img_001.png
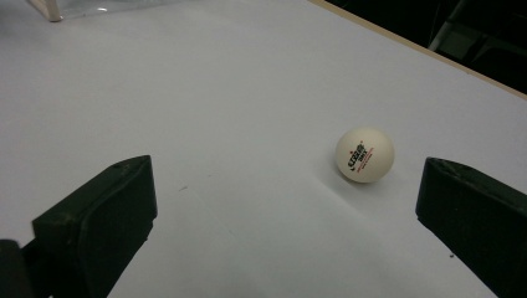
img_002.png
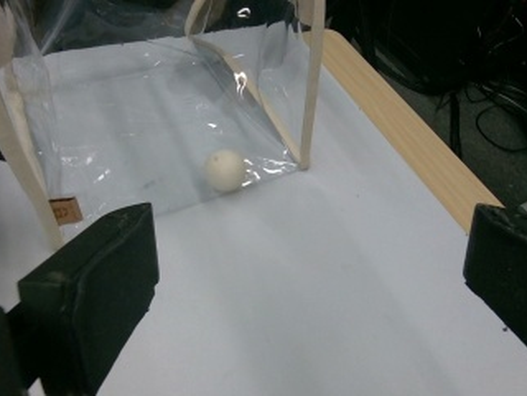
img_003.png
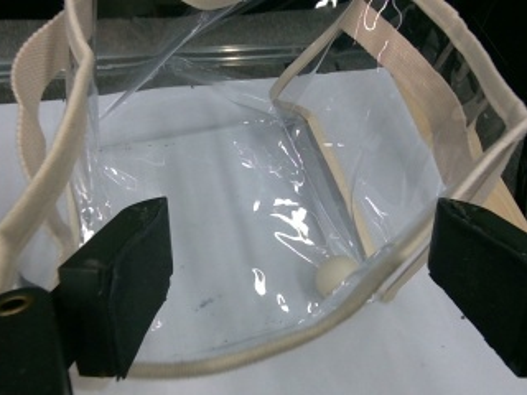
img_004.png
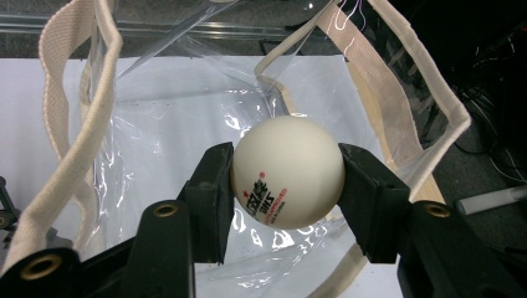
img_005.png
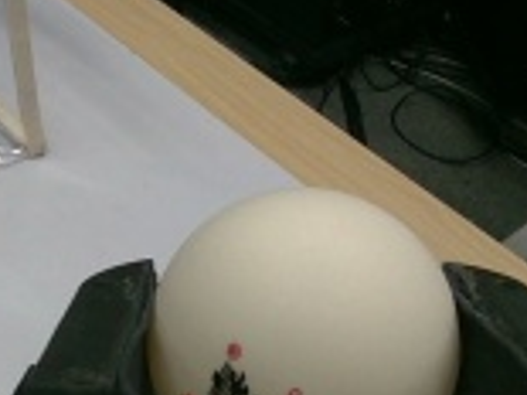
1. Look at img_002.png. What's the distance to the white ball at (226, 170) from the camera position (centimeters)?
~33.5cm
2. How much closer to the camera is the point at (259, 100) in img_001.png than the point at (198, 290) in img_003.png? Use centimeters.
5.2cm
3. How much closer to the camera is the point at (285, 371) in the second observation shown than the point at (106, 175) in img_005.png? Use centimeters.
14.9cm
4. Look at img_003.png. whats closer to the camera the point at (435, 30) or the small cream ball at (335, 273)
The point at (435, 30)
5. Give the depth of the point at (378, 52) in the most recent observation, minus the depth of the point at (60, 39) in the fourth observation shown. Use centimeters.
178.0cm
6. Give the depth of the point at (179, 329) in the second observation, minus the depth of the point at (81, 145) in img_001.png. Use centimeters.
9.6cm
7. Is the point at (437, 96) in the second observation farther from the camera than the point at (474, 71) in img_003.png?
Yes
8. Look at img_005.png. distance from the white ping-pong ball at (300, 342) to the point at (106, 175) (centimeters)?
~35.1cm
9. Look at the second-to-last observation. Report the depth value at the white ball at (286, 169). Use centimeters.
~8.1cm
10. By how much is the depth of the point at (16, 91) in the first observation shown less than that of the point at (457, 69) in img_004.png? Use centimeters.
116.7cm
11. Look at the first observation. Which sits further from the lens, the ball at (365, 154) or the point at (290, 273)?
The ball at (365, 154)
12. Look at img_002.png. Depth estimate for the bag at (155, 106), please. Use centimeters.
~41.2cm
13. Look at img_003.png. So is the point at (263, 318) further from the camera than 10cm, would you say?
Yes
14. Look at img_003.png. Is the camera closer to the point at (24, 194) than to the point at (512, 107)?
Yes
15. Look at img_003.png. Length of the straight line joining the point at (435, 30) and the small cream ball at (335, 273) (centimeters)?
~20.8cm
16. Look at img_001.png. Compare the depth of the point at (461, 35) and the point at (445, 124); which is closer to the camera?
The point at (445, 124)
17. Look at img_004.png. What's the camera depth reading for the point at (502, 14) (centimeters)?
~103.2cm
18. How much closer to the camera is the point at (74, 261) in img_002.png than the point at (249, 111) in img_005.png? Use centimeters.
46.9cm
